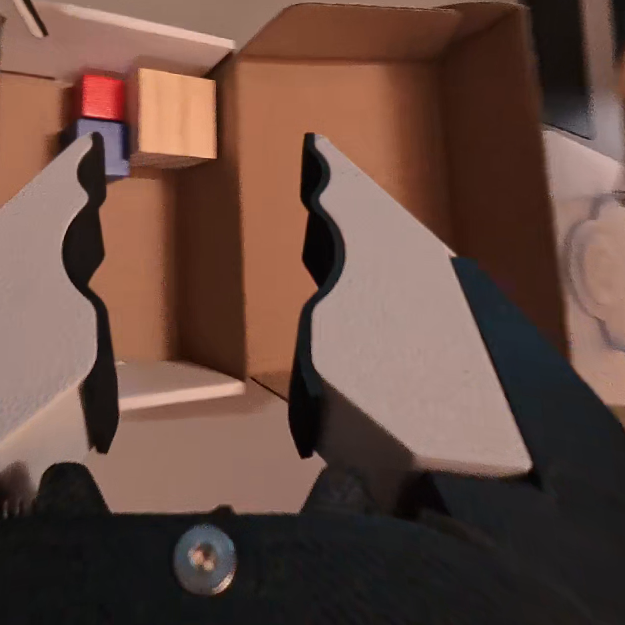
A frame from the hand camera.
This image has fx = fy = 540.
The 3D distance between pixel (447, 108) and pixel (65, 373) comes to 0.24 meters.
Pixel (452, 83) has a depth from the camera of 0.26 meters.
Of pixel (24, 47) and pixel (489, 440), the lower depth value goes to pixel (489, 440).
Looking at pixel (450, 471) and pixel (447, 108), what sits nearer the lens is pixel (450, 471).
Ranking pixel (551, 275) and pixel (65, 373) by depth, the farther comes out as pixel (551, 275).
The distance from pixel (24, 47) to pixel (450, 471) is 0.22 meters.
